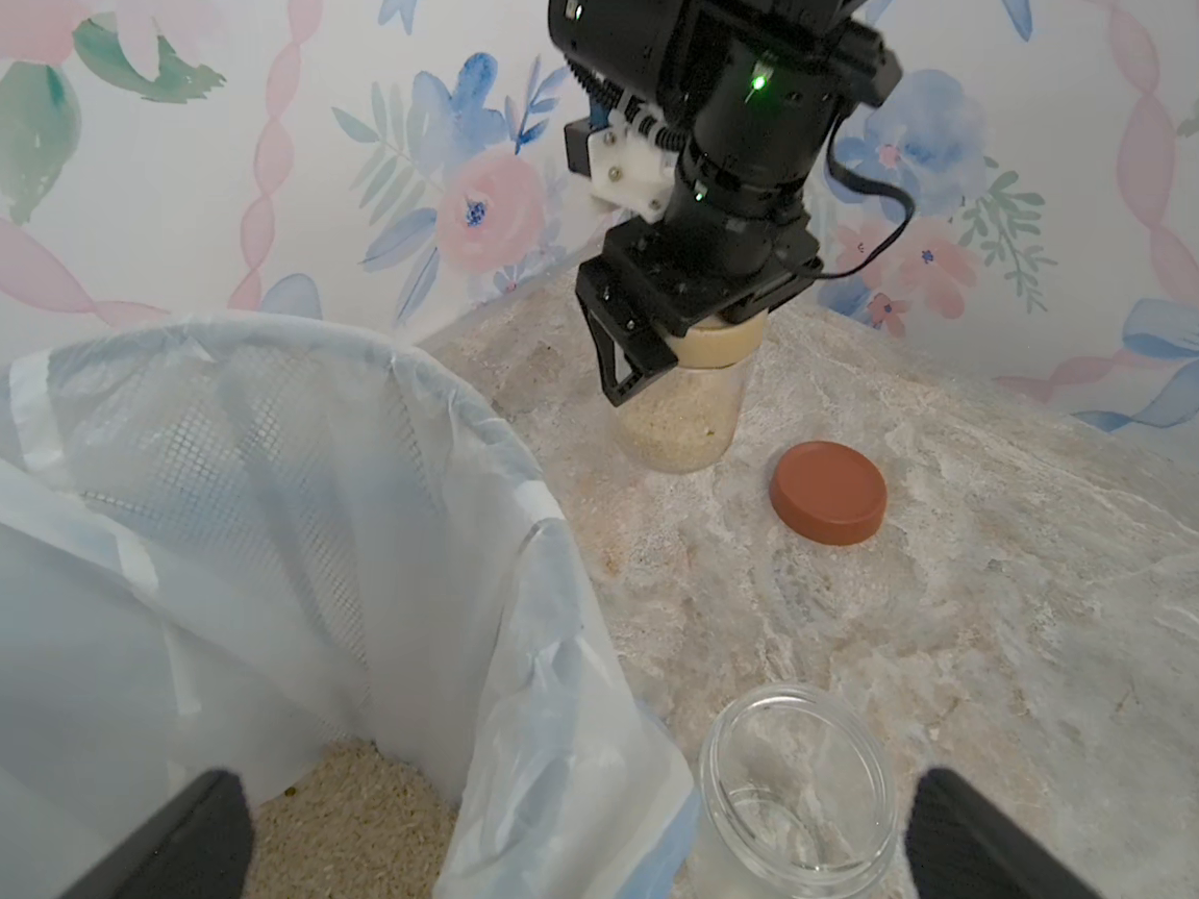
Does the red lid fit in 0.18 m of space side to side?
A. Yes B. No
A. Yes
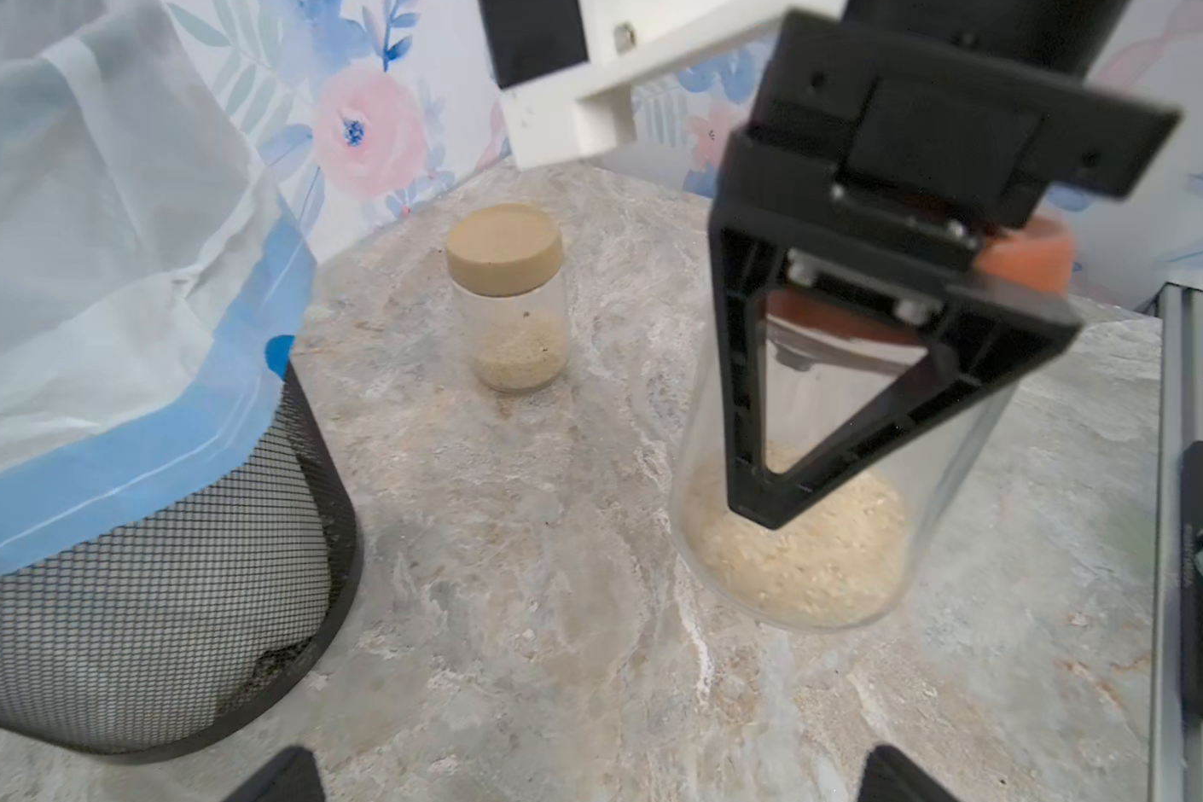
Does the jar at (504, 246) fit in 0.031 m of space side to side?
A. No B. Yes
A. No
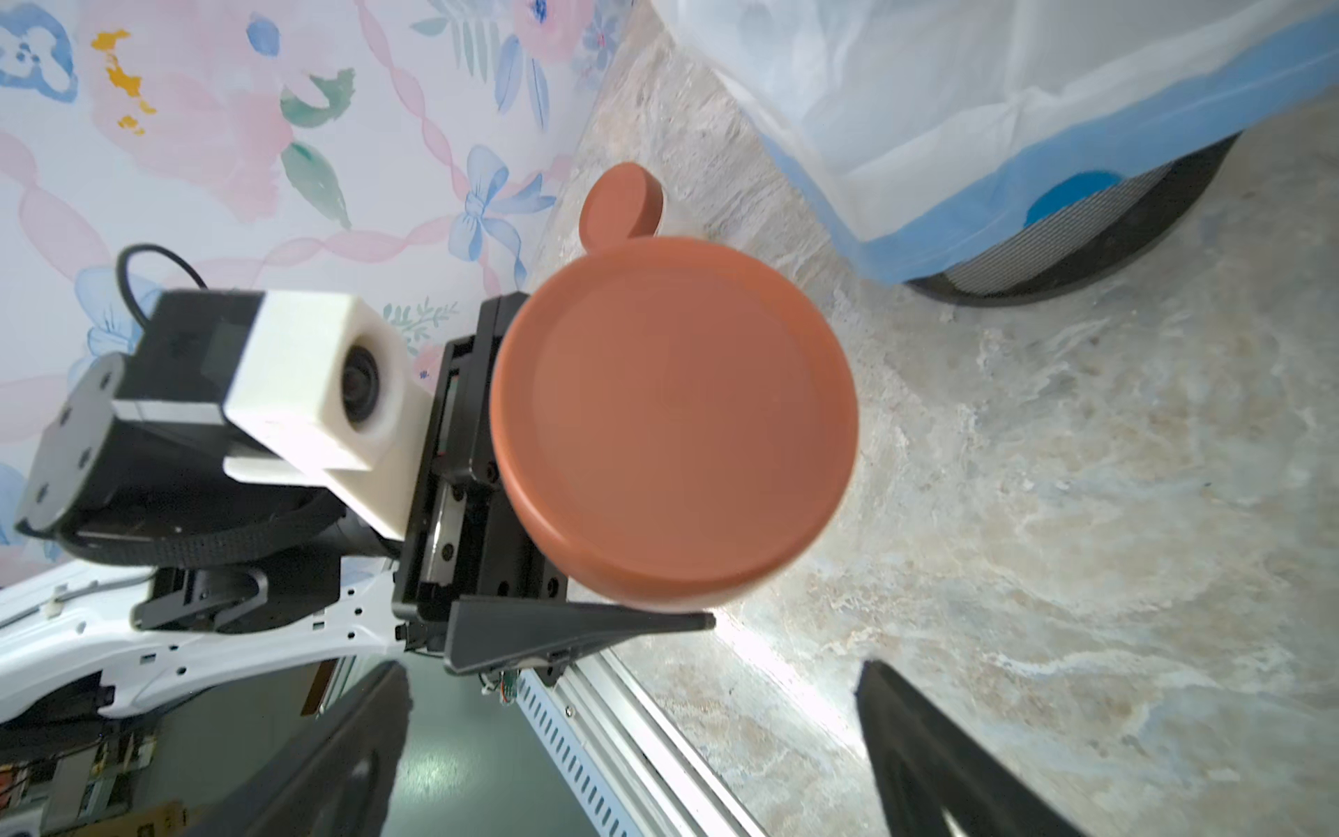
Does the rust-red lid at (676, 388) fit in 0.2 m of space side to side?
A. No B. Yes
B. Yes
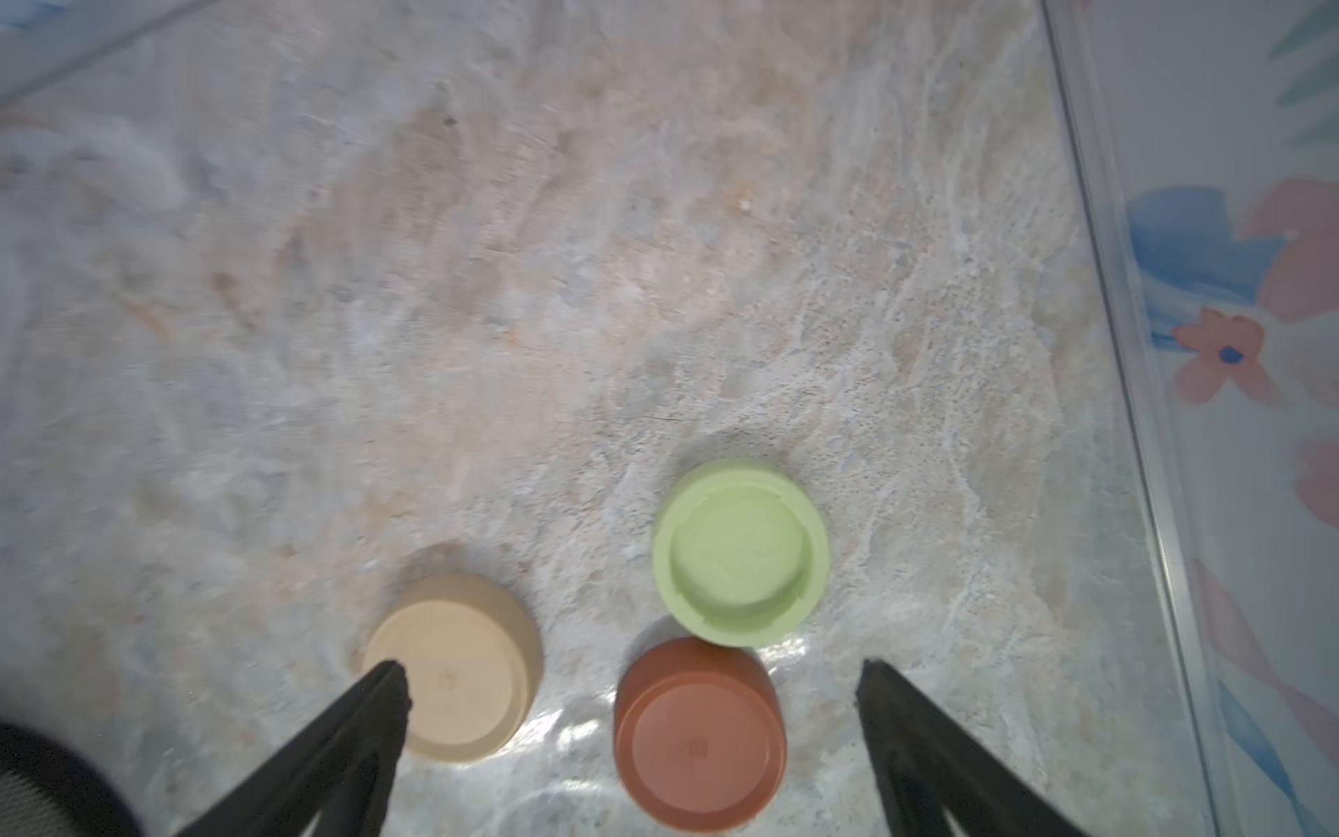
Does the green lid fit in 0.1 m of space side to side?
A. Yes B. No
A. Yes
